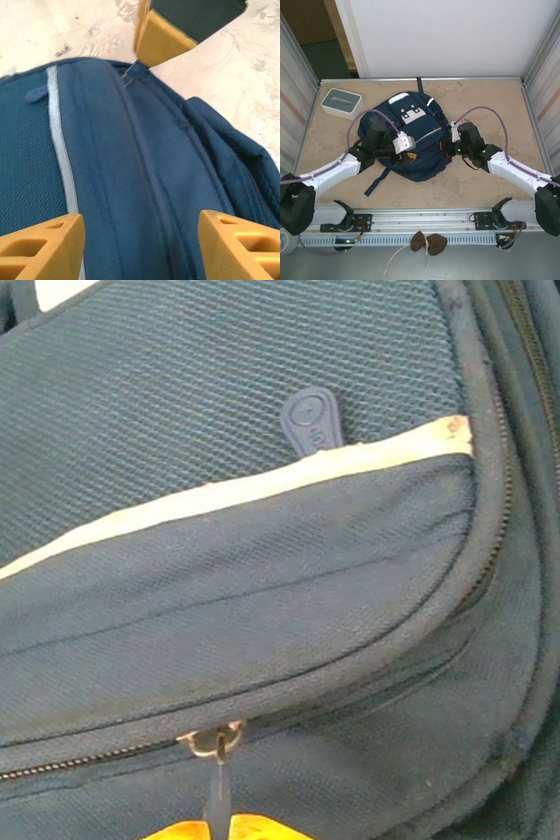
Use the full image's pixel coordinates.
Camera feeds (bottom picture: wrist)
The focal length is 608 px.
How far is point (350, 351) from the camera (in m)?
0.14
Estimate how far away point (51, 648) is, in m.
0.15
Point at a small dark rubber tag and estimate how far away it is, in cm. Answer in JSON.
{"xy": [313, 420], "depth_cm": 14.2}
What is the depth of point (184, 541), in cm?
14.1
